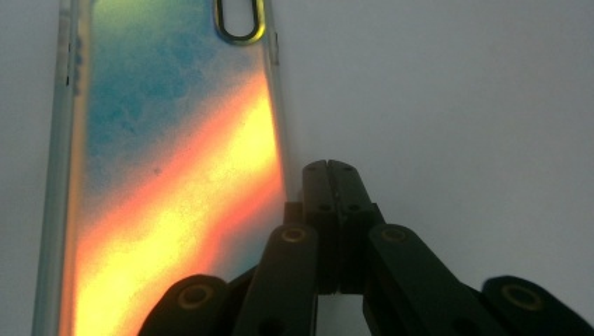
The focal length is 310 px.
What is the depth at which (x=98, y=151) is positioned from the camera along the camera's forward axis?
0.085 metres

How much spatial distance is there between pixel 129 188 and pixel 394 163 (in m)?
0.094

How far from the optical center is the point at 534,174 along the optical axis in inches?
5.25

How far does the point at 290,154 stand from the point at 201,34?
65 millimetres

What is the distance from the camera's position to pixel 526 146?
0.447 ft

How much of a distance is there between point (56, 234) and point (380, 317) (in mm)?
82

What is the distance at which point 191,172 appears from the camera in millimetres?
103

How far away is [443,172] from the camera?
125 millimetres

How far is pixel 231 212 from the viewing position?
0.306 feet

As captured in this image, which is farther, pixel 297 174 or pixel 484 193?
pixel 484 193

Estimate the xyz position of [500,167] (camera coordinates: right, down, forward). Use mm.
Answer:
(88, 0, 131)

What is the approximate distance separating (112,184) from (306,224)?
5.6cm

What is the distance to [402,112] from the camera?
129mm

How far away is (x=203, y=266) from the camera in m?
0.089

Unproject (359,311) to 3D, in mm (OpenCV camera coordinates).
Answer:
(19, 43, 91)

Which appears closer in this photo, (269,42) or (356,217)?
(356,217)

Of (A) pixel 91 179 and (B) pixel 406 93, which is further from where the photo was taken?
(B) pixel 406 93
